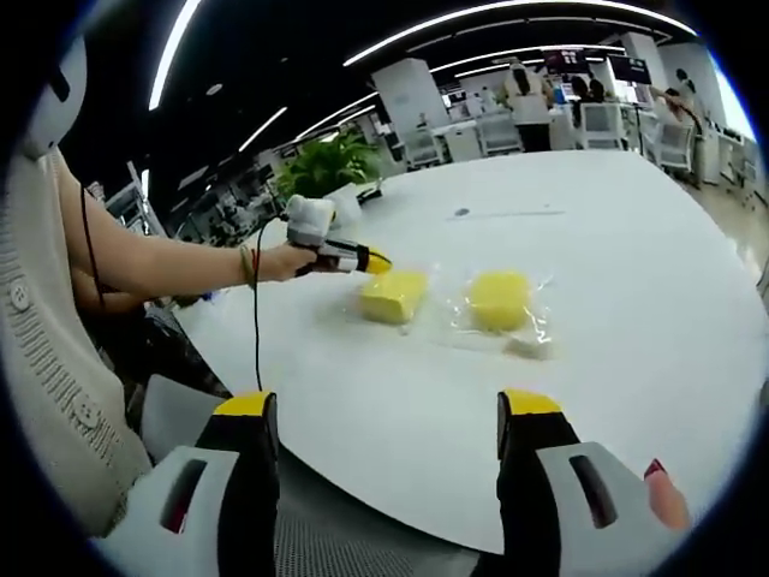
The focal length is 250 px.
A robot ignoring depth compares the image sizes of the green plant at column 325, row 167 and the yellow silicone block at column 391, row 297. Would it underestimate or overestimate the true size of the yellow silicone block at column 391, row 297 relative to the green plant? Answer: overestimate
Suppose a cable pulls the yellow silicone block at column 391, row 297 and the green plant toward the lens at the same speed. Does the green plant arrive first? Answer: no
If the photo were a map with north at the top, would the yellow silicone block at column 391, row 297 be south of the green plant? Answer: yes
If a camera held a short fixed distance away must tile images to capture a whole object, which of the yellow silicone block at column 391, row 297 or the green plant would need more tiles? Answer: the green plant
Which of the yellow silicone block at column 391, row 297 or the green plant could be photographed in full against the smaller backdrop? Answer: the yellow silicone block
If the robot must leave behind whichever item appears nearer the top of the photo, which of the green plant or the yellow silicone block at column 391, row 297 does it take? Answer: the yellow silicone block
